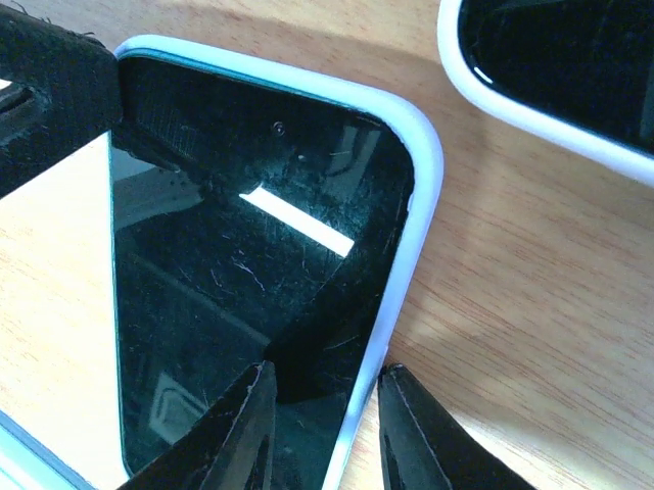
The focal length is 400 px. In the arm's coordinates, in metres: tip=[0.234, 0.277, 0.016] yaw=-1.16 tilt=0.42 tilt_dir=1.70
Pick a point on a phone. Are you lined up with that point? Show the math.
Phone: at (276, 186)
Going straight down, the gripper lands at: (328, 381)
Gap right in the picture ≈ -0.011 m
Gap up in the picture ≈ 0.046 m
Picture right, in the arm's axes = (cos(yaw), sin(yaw)) = (cos(-1.16), sin(-1.16)) = (0.399, -0.917)
Picture up, in the arm's axes = (-sin(yaw), cos(yaw)) = (0.917, 0.399)
Move = gap right × picture right + gap up × picture up = -0.011 × (0.399, -0.917) + 0.046 × (0.917, 0.399) = (0.038, 0.028) m
Goal = tip + move = (0.234, 0.277) + (0.038, 0.028) = (0.272, 0.305) m
Distance to move = √(0.038² + 0.028²) = 0.047 m
Lined up (within 0.02 m)? 0.047 ≥ 0.02, so no
